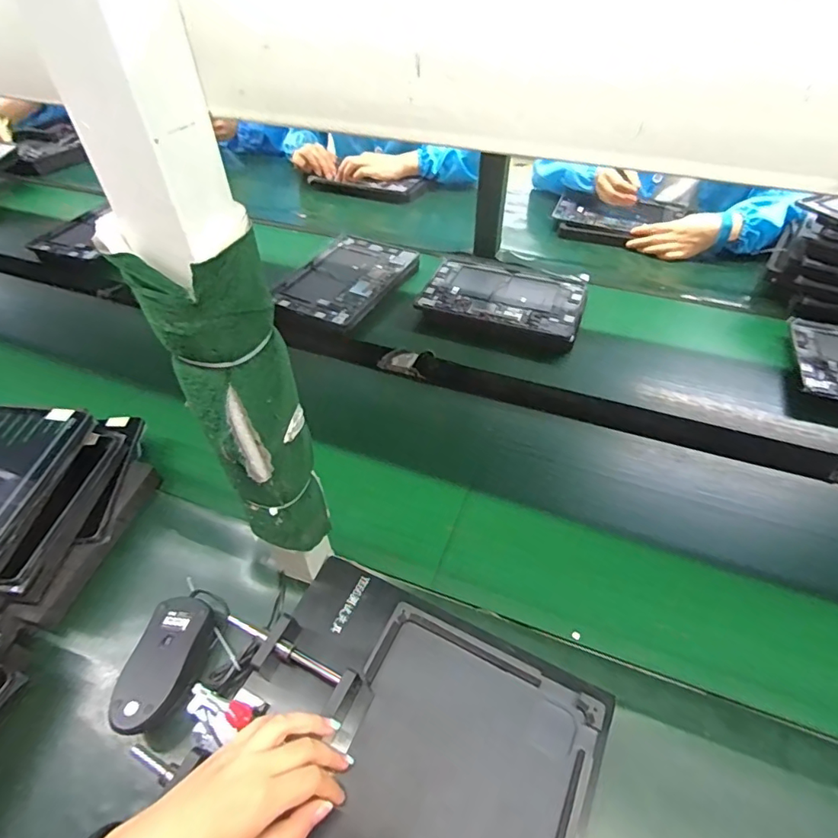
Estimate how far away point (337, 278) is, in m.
0.868
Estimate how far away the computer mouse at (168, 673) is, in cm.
44.7
